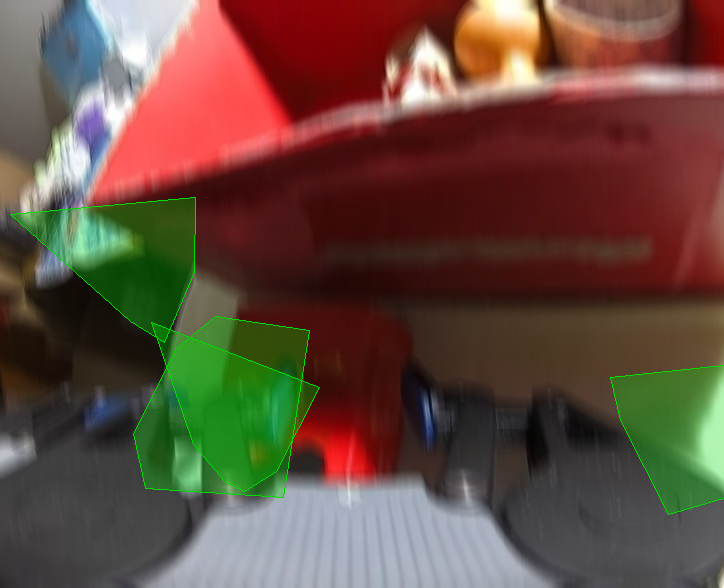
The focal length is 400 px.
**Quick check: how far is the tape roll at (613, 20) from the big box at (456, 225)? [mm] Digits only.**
214

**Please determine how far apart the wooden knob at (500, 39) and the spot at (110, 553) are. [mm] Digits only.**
240

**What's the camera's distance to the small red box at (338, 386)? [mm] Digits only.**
159

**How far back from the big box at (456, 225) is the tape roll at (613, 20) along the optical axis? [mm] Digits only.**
60

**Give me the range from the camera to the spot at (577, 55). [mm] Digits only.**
157

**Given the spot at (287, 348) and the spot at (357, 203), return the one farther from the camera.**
spot at (287, 348)

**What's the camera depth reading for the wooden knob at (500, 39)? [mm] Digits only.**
171

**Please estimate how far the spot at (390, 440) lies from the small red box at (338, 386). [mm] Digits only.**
37

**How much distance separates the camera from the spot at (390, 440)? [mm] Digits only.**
170

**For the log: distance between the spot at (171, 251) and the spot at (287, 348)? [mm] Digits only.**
77

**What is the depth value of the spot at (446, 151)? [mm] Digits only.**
83

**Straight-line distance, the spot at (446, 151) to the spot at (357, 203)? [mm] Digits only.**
36

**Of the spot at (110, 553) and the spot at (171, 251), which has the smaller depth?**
spot at (110, 553)

